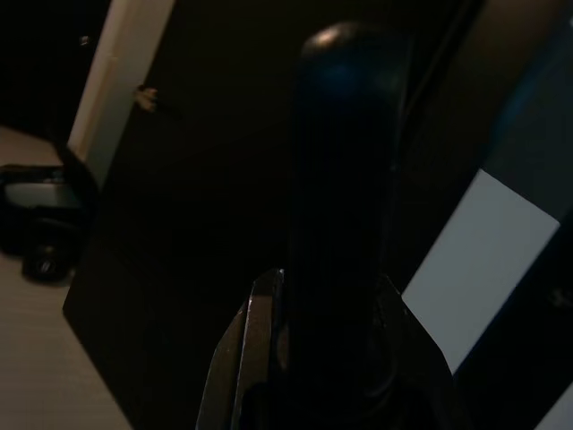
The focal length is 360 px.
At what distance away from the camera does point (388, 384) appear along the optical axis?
0.065 metres

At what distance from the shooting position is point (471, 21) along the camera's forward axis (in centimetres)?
62.9

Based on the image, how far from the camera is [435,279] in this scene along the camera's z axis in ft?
2.097

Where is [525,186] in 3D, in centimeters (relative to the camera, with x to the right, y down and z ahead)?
(44.5, -4.2, 66.5)

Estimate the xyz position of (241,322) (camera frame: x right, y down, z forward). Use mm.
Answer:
(-9, 25, 79)

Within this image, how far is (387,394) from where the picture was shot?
0.064 meters

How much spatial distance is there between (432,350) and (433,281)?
61.9cm

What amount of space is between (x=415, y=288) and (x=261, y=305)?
0.607 meters

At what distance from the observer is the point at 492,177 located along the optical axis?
2.018 ft

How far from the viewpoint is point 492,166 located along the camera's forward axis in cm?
62.3

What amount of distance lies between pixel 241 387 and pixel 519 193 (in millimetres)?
744

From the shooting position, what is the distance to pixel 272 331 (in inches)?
2.82

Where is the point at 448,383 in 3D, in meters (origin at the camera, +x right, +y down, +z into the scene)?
(0.031, 0.033, 0.068)

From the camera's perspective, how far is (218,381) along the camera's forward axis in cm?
6.6

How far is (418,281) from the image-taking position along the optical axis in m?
0.624
